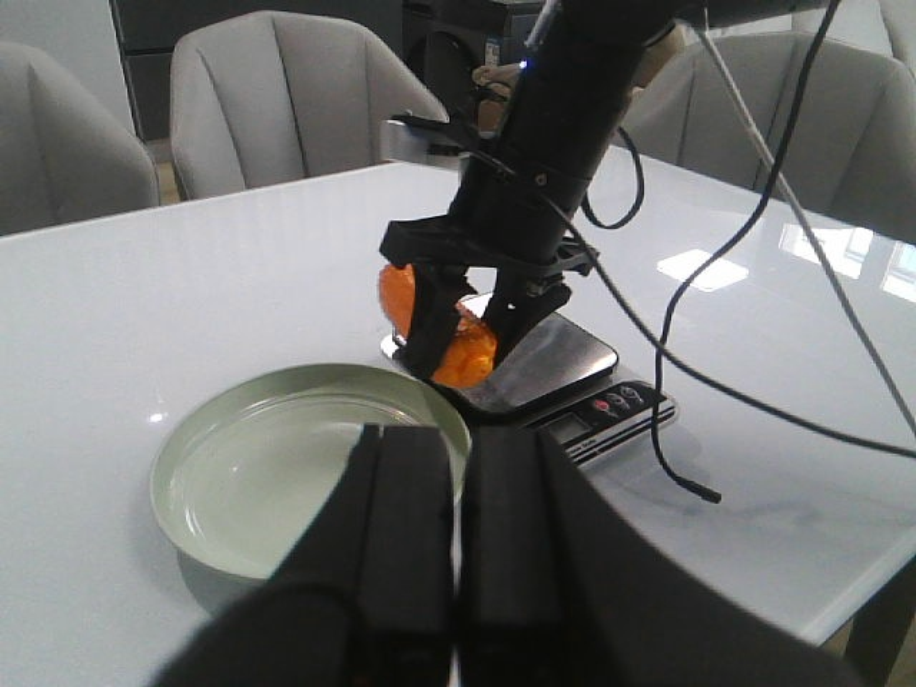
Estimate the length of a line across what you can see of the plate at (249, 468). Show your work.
Real span ≈ 19.2 cm
Edges: (158, 521), (443, 399)
Span in the image = sqrt((443 - 158)^2 + (521 - 399)^2) = 310 px
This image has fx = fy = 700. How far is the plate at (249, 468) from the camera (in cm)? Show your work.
Depth = focal length * real span / span in the image = 700 * 19.2 / 310 = 43.4 cm
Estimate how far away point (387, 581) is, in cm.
7.7
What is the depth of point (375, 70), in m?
1.263
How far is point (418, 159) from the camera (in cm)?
41.1
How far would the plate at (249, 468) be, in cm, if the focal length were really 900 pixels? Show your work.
Depth = focal length * real span / span in the image = 900 * 19.2 / 310 = 55.7 cm
